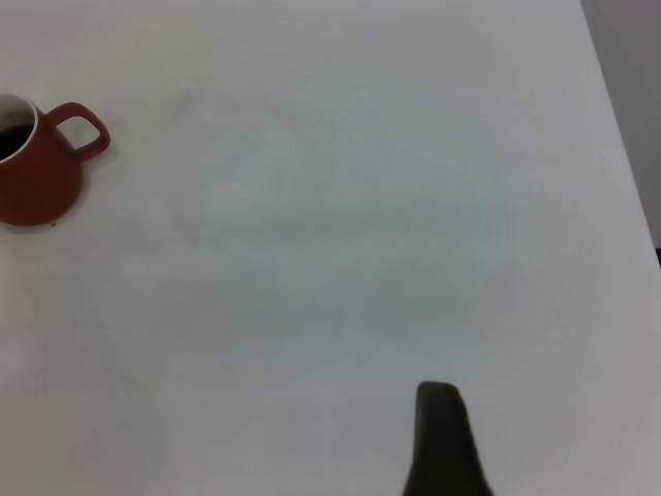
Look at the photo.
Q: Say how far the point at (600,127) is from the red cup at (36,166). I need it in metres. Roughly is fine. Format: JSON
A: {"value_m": 0.51}
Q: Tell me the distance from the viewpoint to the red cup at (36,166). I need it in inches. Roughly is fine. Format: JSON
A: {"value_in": 21}
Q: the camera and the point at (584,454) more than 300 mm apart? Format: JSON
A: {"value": true}
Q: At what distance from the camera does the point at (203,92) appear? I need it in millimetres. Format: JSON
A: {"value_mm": 645}
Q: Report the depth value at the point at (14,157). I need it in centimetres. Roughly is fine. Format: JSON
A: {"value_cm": 50}
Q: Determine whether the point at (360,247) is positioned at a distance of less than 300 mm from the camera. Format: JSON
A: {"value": false}
